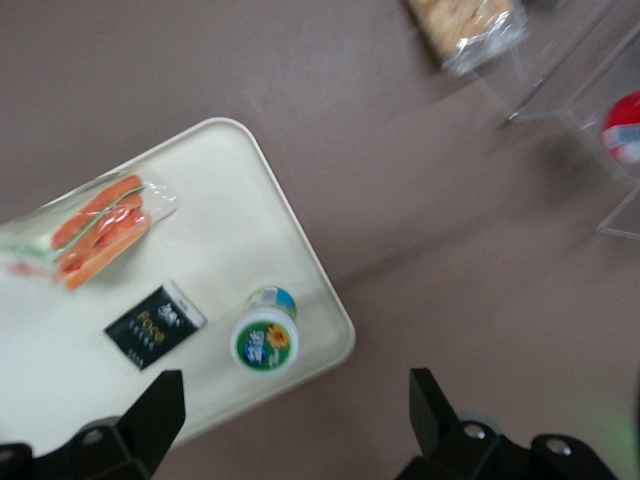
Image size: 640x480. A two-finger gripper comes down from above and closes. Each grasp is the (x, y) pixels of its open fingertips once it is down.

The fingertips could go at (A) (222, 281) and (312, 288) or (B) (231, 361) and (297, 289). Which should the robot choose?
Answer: B

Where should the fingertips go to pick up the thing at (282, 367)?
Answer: [[223, 321], [310, 337]]

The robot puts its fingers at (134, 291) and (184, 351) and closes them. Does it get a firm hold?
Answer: Yes

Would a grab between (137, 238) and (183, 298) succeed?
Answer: No

